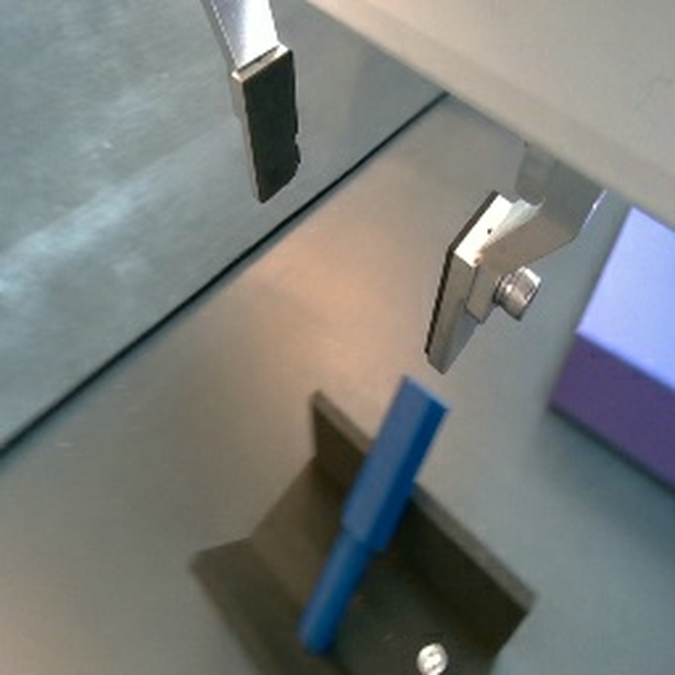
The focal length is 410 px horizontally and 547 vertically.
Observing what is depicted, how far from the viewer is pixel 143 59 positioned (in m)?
0.324

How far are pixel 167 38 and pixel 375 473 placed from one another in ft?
1.049

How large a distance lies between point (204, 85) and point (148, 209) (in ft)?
0.326

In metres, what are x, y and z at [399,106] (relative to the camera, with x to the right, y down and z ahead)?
(0.079, -0.197, 0.466)

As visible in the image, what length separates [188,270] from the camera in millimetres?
321

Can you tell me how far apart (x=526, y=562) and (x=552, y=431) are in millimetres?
72

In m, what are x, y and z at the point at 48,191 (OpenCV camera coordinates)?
(-0.193, -0.075, 0.280)

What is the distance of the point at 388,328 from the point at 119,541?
7.90 inches

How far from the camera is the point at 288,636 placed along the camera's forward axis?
17.8cm

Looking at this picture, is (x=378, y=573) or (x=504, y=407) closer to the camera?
(x=378, y=573)

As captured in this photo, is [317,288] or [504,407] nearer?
[504,407]

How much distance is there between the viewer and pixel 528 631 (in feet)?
0.651

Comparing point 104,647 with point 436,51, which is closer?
point 436,51

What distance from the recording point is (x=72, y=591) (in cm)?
21.1

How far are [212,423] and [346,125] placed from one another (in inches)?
10.79

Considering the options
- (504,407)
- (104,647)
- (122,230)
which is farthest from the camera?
(122,230)

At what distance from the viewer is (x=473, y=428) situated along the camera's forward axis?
26.0 centimetres

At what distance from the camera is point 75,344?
276 mm

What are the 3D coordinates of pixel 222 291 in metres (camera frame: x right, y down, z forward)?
(-0.086, -0.028, 0.331)

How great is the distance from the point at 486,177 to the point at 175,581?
380mm

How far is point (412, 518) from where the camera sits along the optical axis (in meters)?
0.190

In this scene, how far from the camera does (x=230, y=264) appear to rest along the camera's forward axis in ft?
1.119

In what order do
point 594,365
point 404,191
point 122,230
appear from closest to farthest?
point 594,365 → point 122,230 → point 404,191
